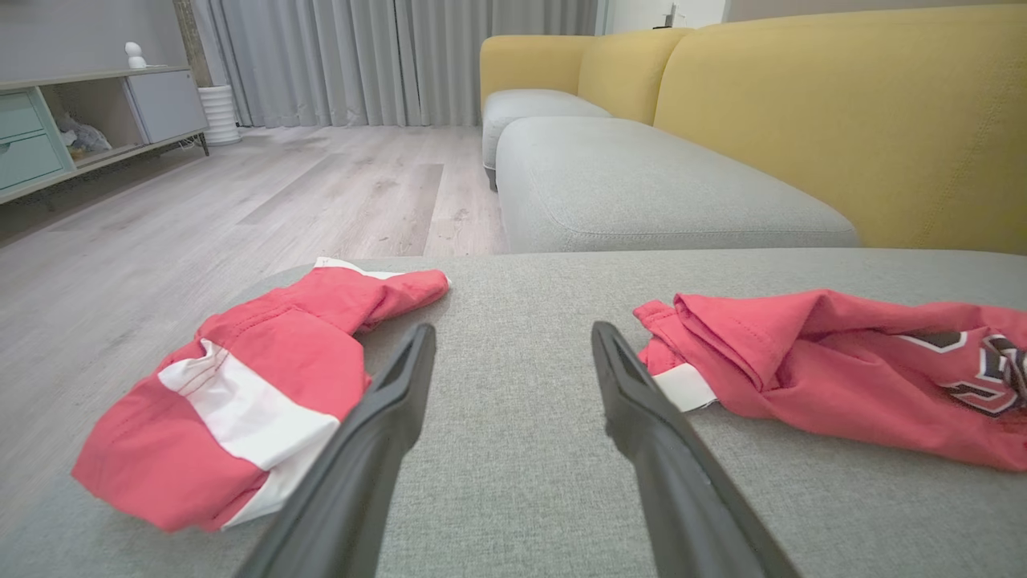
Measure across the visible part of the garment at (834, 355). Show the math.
Physical size ≈ 7.6 cm
Endpoints: (825, 434), (841, 294)
Size in pixels = √((841 - 825)² + (434 - 294)²) = 141 px
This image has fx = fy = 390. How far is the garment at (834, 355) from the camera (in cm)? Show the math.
Depth = focal length × physical size / size in pixels = 390 × 7.6 / 141 = 21.0 cm
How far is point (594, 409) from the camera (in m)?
0.234
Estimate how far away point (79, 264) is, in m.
1.186
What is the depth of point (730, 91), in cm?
106.8
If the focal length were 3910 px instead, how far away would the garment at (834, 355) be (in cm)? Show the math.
Depth = focal length × physical size / size in pixels = 3910 × 7.6 / 141 = 210.8 cm
